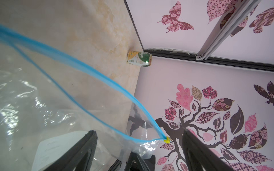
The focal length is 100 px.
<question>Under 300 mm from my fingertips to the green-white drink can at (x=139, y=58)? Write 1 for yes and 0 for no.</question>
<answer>0</answer>
